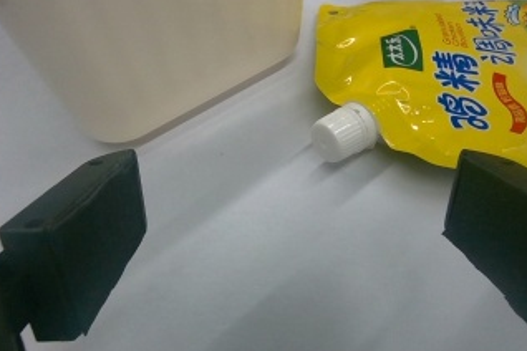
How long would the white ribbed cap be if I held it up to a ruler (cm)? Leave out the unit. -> 2.7
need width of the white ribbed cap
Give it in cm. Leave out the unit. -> 1.9
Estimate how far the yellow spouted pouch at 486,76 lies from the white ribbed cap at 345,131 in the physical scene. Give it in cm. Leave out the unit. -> 8.4
